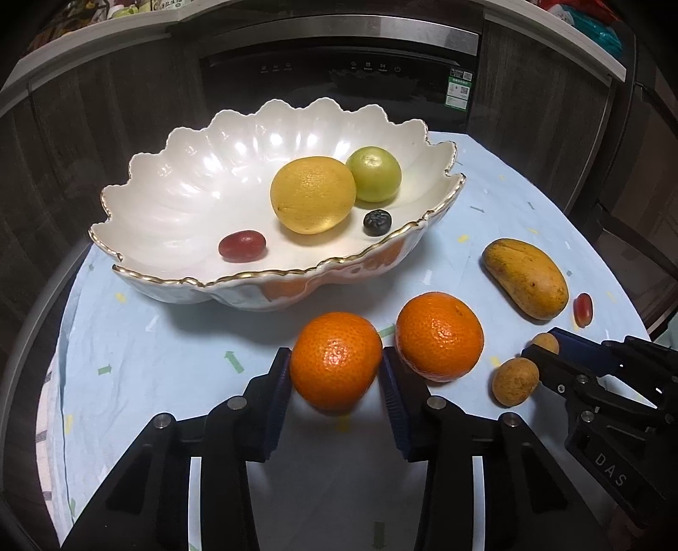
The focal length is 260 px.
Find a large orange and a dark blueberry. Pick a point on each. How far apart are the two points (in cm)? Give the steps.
Large orange: at (439, 333), depth: about 10.5 cm
Dark blueberry: at (377, 221), depth: about 17.6 cm
Difference in the image plane: about 6.8 cm
Depth difference = 17.6 - 10.5 = 7.1 cm
Total distance = sqrt(difference in the image plane^2 + depth difference^2) = sqrt(6.8^2 + 7.1^2) = 9.8 cm
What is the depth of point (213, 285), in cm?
8.4
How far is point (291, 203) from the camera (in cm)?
15.1
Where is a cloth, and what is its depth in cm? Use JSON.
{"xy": [337, 486], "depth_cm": 9.3}
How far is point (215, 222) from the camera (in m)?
0.199
